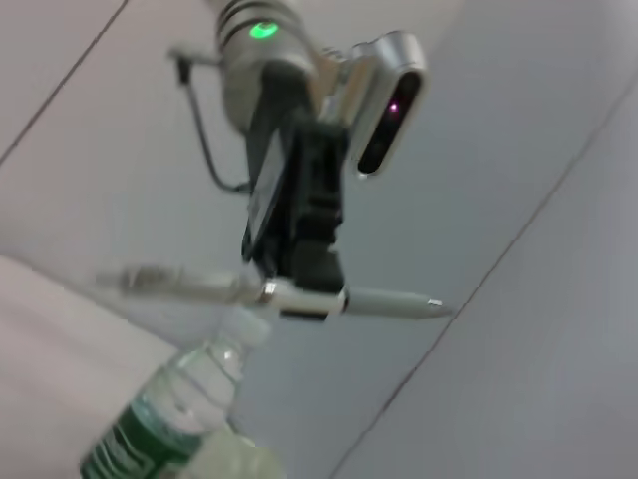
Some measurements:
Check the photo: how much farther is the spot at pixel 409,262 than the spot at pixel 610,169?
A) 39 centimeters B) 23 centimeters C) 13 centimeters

C) 13 centimeters

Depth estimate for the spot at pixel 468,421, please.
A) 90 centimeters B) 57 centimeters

B) 57 centimeters

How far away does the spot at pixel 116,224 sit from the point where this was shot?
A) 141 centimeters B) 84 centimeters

B) 84 centimeters

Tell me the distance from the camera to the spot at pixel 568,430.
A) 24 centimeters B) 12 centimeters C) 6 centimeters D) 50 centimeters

D) 50 centimeters

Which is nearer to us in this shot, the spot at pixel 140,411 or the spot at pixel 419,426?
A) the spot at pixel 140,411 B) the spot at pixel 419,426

A) the spot at pixel 140,411

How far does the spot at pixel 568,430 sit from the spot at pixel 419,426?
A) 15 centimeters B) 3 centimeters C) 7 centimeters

A) 15 centimeters

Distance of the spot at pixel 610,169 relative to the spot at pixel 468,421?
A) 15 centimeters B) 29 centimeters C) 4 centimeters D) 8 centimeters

B) 29 centimeters

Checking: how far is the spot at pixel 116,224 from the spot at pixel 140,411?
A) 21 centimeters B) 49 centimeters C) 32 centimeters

B) 49 centimeters

